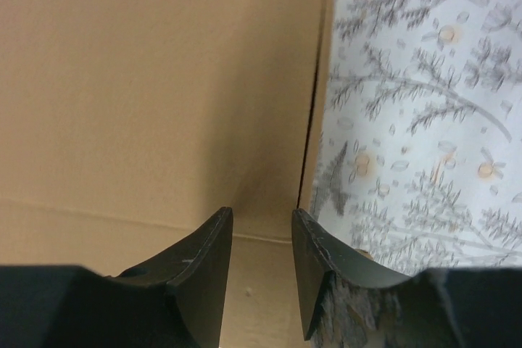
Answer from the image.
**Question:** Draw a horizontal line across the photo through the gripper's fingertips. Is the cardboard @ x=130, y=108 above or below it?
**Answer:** Above.

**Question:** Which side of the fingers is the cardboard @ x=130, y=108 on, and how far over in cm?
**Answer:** Left 6.5 cm.

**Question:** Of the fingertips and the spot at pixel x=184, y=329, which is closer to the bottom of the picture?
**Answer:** The spot at pixel x=184, y=329.

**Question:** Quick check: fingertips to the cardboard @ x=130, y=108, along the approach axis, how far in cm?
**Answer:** Roughly 4.4 cm.

